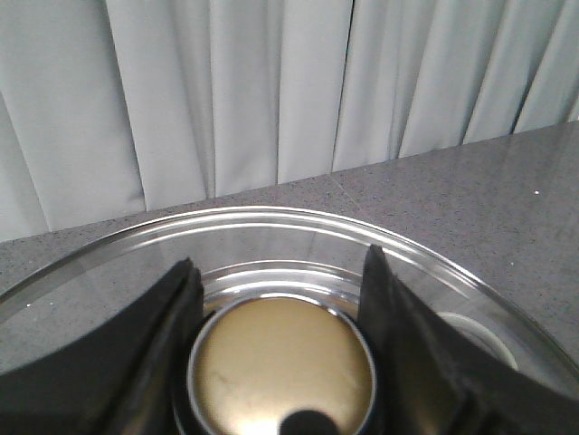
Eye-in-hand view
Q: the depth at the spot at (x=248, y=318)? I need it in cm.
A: 10.3 centimeters
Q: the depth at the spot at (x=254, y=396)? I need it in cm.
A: 8.7 centimeters
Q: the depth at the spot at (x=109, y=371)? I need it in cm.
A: 6.9 centimeters
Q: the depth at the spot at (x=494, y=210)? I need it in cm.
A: 62.5 centimeters
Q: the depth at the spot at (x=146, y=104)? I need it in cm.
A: 50.6 centimeters
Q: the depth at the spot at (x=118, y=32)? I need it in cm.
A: 45.1 centimeters
